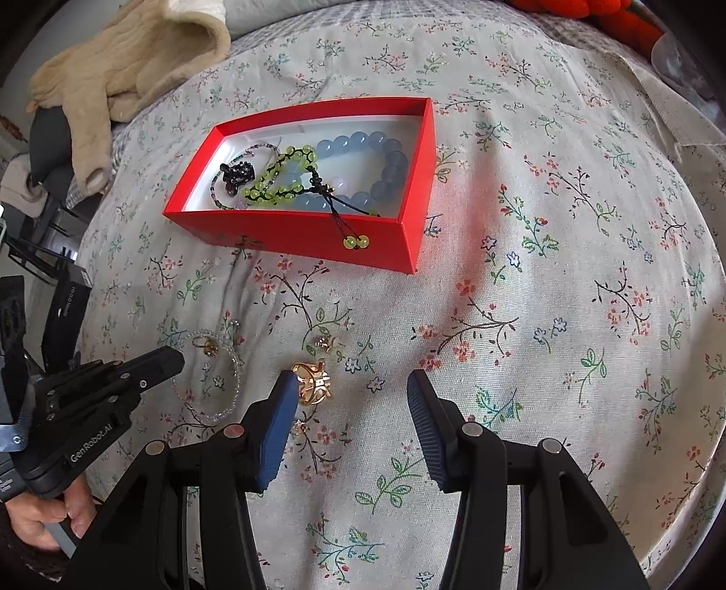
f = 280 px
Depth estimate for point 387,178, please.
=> 13.3 cm.
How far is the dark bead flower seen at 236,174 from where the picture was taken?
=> 16.4 cm.
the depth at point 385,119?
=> 14.4 cm.
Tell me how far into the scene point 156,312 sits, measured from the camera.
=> 21.8 cm.
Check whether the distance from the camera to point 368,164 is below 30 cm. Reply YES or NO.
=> YES.
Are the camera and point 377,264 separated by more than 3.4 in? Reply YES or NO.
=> YES.
